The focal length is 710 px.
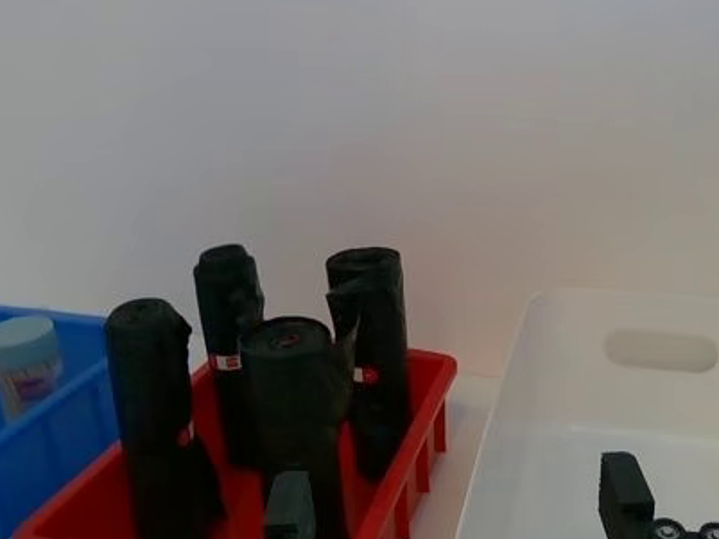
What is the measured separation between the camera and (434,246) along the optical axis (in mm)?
586

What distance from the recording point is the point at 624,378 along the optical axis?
1.647 feet

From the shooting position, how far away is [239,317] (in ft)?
1.525

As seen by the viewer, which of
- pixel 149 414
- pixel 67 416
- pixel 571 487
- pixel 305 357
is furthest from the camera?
pixel 67 416

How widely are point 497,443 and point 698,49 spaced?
0.976ft

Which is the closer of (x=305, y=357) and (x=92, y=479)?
(x=305, y=357)

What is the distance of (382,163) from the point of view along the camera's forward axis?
22.61 inches

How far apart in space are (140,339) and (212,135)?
0.295m

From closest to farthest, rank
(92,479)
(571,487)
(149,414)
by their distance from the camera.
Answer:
(149,414)
(92,479)
(571,487)

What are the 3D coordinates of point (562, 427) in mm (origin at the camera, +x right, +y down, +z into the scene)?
(153, 120, 522)

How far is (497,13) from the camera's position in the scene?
0.495 m

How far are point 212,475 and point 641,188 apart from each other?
0.354 m

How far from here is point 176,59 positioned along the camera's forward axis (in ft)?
1.998

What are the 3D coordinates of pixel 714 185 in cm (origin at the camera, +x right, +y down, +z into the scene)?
(25.4, -6.1, 48.0)

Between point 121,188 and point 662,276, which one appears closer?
point 662,276

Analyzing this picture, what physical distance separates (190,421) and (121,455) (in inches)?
2.39

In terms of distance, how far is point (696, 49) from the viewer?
45.3 cm

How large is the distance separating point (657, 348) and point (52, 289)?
0.603m

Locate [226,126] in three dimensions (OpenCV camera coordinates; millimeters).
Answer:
(-111, -122, 616)

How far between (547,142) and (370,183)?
15.0 centimetres

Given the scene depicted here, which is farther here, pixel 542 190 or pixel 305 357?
pixel 542 190

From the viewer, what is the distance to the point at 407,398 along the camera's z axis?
1.552ft

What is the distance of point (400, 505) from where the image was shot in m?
0.421
